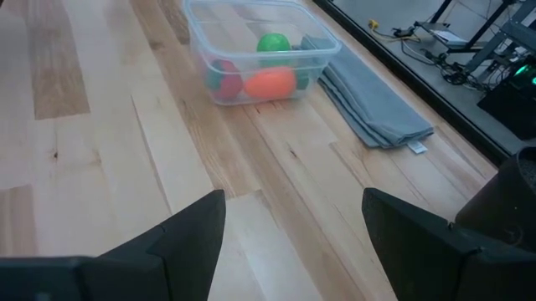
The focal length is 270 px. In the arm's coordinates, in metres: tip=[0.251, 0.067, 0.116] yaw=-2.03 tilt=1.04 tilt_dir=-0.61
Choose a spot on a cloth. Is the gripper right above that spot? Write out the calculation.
Cloth: at (382, 119)
Going straight down, the gripper lands at: (236, 280)
Offset right in the picture: about 0.188 m
Offset up in the picture: about 0.220 m
Picture right, in the arm's axes = (cos(yaw), sin(yaw)) = (cos(-2.03), sin(-2.03)) = (-0.443, -0.896)
Picture up, in the arm's axes = (-sin(yaw), cos(yaw)) = (0.896, -0.443)
Move = offset right * picture right + offset up * picture up = 0.188 * (-0.443, -0.896) + 0.220 * (0.896, -0.443) = (0.114, -0.266) m
Goal = tip + move = (0.251, 0.067) + (0.114, -0.266) = (0.365, -0.199) m
Length of the move = sqrt(0.114^2 + (-0.266)^2) = 0.289 m
Lined up (within 0.02 m)? 0.289 >= 0.02, so no
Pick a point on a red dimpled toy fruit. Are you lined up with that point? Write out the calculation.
Red dimpled toy fruit: at (224, 83)
Going straight down, the gripper lands at: (236, 280)
Offset right in the picture: about -0.036 m
Offset up in the picture: about 0.196 m
Picture right, in the arm's axes = (cos(yaw), sin(yaw)) = (cos(-2.03), sin(-2.03)) = (-0.443, -0.896)
Picture up, in the arm's axes = (-sin(yaw), cos(yaw)) = (0.896, -0.443)
Move = offset right * picture right + offset up * picture up = -0.036 * (-0.443, -0.896) + 0.196 * (0.896, -0.443) = (0.192, -0.055) m
Goal = tip + move = (0.251, 0.067) + (0.192, -0.055) = (0.443, 0.012) m
Length of the move = sqrt(0.192^2 + (-0.055)^2) = 0.200 m
Lined up (within 0.02 m)? 0.200 >= 0.02, so no
